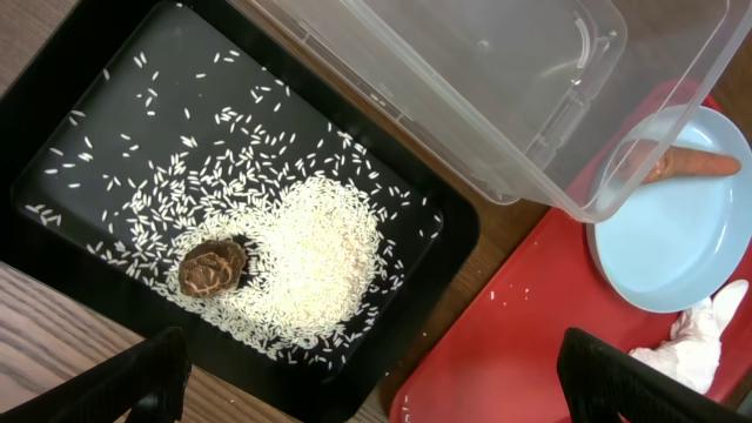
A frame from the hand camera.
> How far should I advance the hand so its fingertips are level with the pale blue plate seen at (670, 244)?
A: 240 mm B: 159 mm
A
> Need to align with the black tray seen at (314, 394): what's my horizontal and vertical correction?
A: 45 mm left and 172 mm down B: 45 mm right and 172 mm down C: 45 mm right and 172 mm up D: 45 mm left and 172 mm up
A
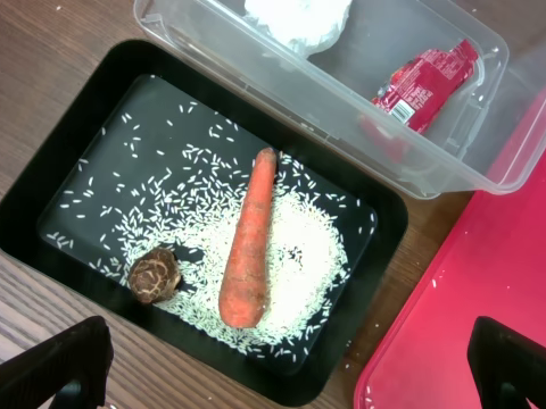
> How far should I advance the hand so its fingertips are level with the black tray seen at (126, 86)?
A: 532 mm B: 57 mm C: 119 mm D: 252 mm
D
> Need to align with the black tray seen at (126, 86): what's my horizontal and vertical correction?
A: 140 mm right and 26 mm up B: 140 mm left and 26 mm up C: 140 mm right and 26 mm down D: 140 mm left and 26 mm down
B
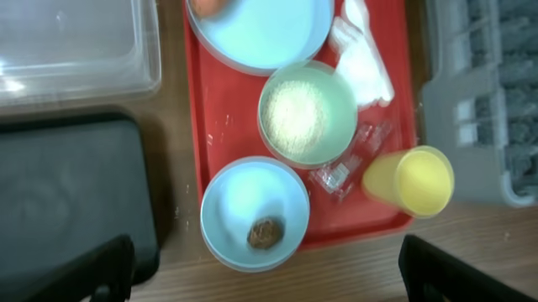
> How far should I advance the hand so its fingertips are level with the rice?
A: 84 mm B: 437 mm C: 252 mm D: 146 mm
C
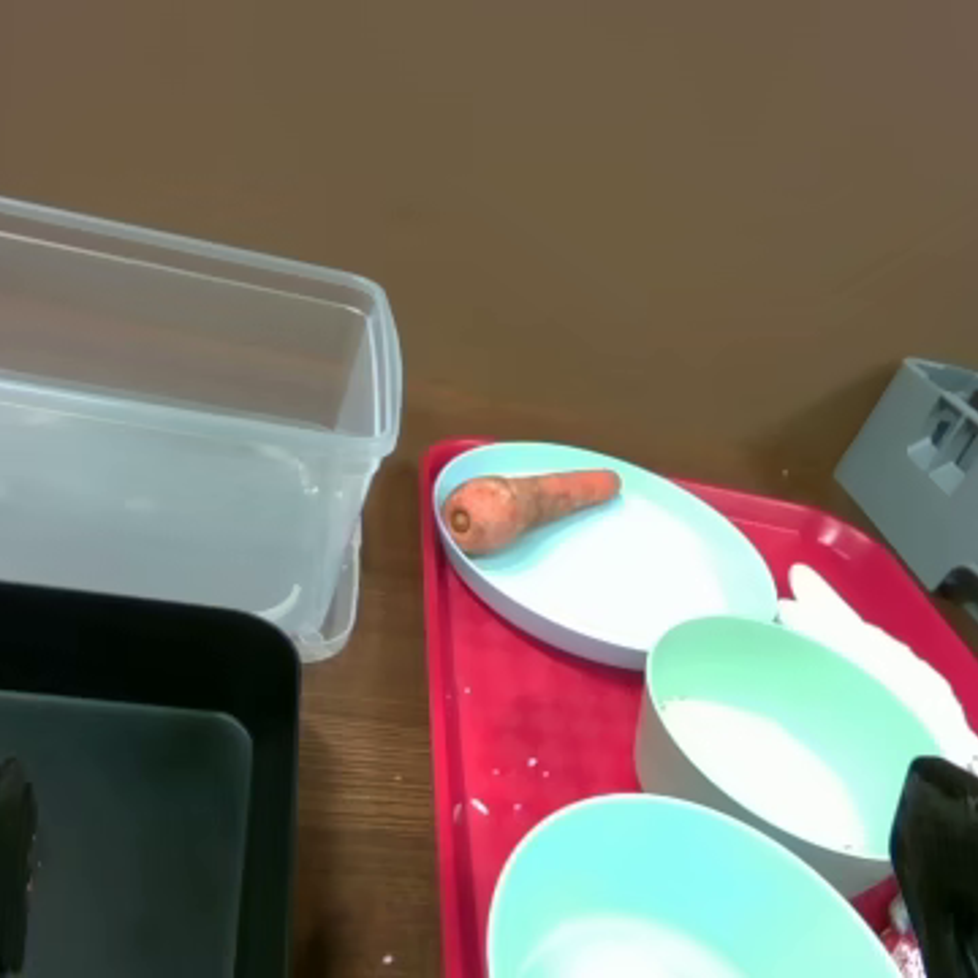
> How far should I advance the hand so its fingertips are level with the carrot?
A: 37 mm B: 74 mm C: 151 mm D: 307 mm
D
